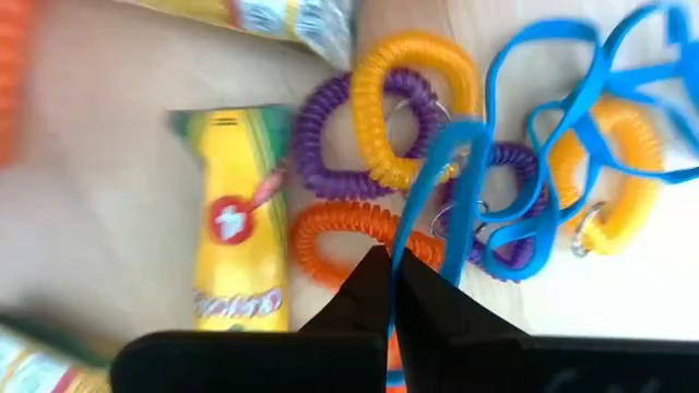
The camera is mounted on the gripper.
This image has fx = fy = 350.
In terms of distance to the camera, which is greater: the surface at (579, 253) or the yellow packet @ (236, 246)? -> The surface at (579, 253).
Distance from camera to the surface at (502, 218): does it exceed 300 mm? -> No.
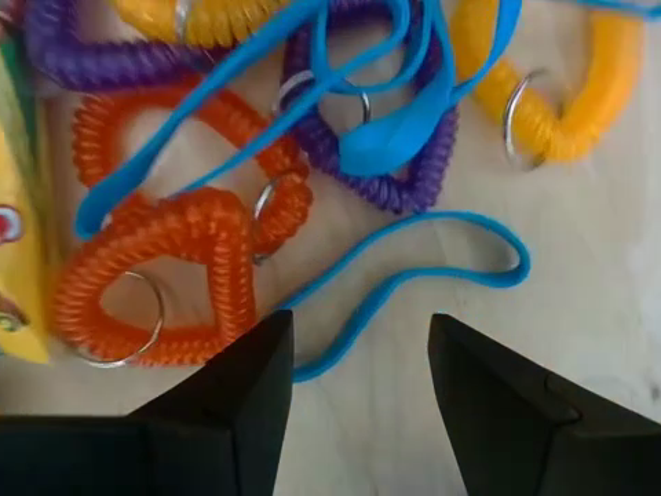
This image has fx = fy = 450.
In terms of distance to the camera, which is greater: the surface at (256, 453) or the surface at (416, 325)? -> The surface at (416, 325).
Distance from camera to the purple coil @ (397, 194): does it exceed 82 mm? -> Yes.
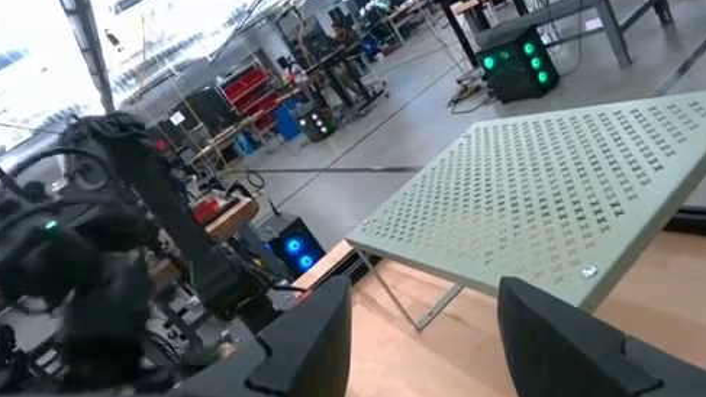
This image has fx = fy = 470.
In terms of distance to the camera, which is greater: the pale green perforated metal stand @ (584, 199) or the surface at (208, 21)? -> The surface at (208, 21).
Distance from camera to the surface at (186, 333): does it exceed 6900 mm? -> No.
